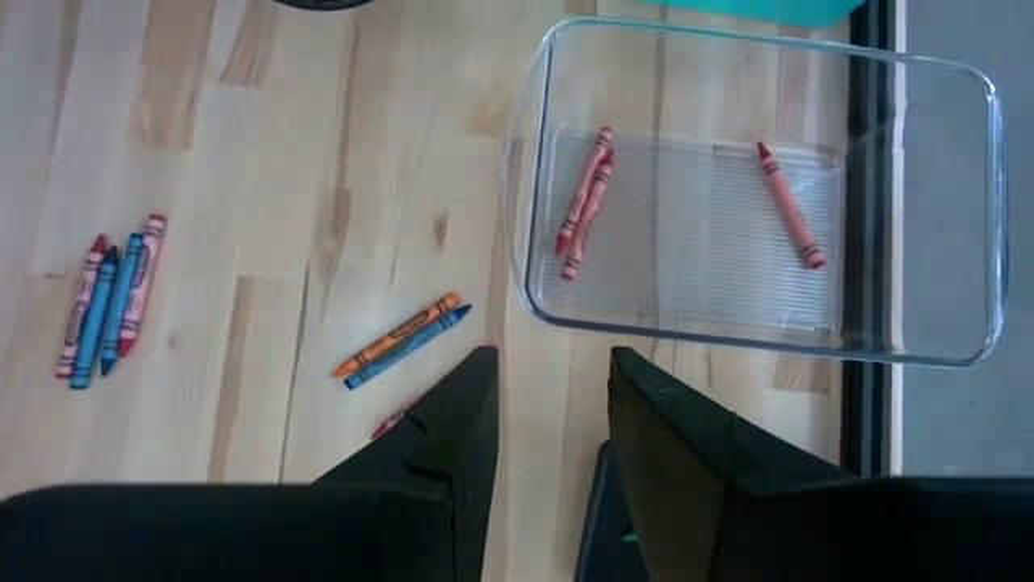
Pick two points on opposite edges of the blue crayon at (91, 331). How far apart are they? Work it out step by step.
Real size ≈ 9.0 cm
Edges: (78, 388), (112, 246)
Size in pixels = sqrt((112 - 78)^2 + (388 - 246)^2) = 146 px
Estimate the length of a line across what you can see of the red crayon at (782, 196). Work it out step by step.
Real size ≈ 9.1 cm
Edges: (758, 146), (817, 267)
Size in pixels = sqrt((817 - 758)^2 + (267 - 146)^2) = 135 px
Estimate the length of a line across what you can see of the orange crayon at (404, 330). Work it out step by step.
Real size ≈ 9.3 cm
Edges: (333, 377), (457, 296)
Size in pixels = sqrt((457 - 333)^2 + (377 - 296)^2) = 148 px
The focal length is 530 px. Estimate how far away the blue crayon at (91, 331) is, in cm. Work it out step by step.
Depth = focal length * real size / size in pixels = 530 * 9.0 / 146 = 32.7 cm
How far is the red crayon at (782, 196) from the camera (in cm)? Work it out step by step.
Depth = focal length * real size / size in pixels = 530 * 9.1 / 135 = 35.7 cm
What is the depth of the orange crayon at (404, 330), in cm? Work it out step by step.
Depth = focal length * real size / size in pixels = 530 * 9.3 / 148 = 33.3 cm
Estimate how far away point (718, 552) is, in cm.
6.4
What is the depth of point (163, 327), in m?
0.332
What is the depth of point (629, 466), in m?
0.091
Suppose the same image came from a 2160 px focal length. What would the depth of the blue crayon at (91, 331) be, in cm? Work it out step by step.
Depth = focal length * real size / size in pixels = 2160 * 9.0 / 146 = 133.2 cm
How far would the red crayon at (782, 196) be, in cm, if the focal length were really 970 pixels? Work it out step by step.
Depth = focal length * real size / size in pixels = 970 * 9.1 / 135 = 65.4 cm
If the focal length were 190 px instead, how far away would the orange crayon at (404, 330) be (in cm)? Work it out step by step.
Depth = focal length * real size / size in pixels = 190 * 9.3 / 148 = 11.9 cm
